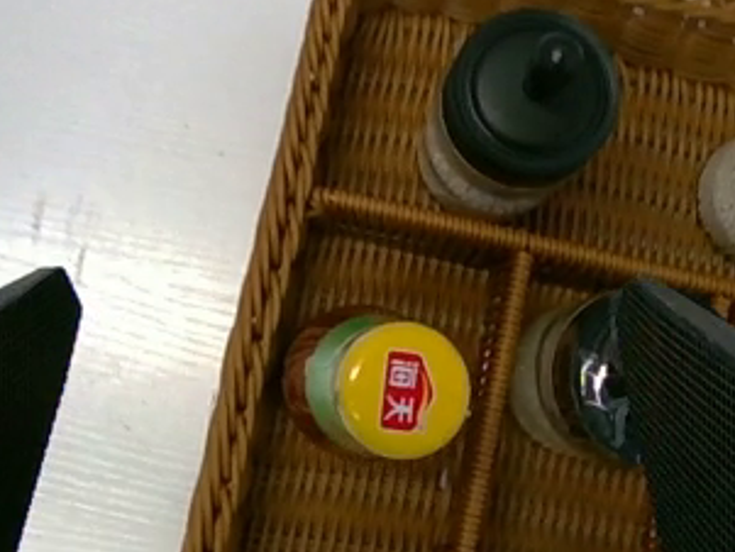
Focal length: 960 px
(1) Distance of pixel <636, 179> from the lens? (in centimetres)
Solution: 44 cm
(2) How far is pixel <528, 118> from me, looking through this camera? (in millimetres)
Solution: 329 mm
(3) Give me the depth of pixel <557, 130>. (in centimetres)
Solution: 33 cm
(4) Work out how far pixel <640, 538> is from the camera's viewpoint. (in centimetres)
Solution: 42 cm
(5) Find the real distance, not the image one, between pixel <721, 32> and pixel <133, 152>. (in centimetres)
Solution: 27 cm
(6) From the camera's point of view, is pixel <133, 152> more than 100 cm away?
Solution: no
